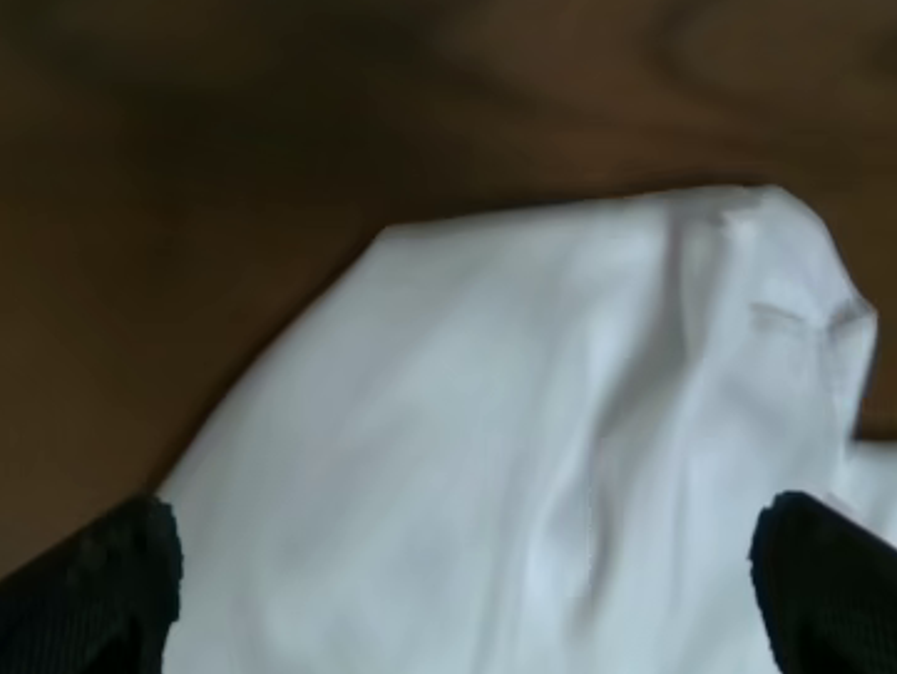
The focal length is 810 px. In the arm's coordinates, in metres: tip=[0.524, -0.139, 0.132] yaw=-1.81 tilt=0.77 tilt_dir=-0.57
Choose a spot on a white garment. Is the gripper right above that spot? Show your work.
White garment: pixel (473, 483)
Where the gripper would land: (315, 498)
Offset right in the image ~ 0.045 m
Offset up in the image ~ 0.005 m
Image right, in the arm's axes = (cos(yaw), sin(yaw)) = (cos(-1.81), sin(-1.81)) = (-0.237, -0.972)
Image up, in the arm's axes = (-sin(yaw), cos(yaw)) = (0.972, -0.237)
Move = offset right * image right + offset up * image up = 0.045 * (-0.237, -0.972) + 0.005 * (0.972, -0.237) = (-0.006, -0.045) m
Target = tip + move = (0.524, -0.139) + (-0.006, -0.045) = (0.518, -0.184) m
Distance to move = sqrt((-0.006)**2 + (-0.045)**2) = 0.045 m
Lined up (within 0.02 m)? 0.045 >= 0.02, so no
